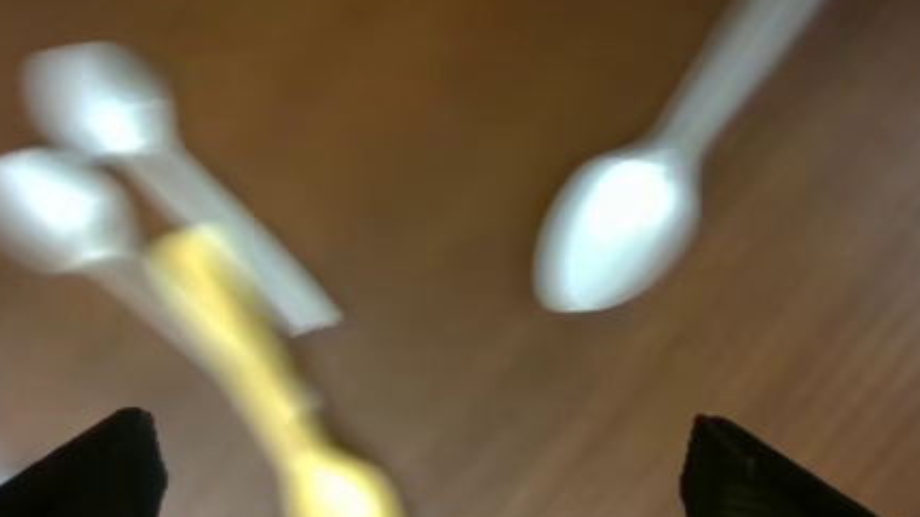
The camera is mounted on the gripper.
Q1. Picture a shutter sliding down over the image from the top. Which gets covered first: the yellow spoon at pixel column 343, row 511 or the white spoon at pixel column 625, row 210?
A1. The white spoon.

Q2. If the yellow spoon at pixel column 343, row 511 were turned to face toward the white spoon at pixel column 625, row 210, which way would it face in the image, left or right?
A2. Right.

Q3. In the horizontal range covered by the yellow spoon at pixel column 343, row 511 and the white spoon at pixel column 625, row 210, is the white spoon at pixel column 625, row 210 at the left or right end?
A3. Right.

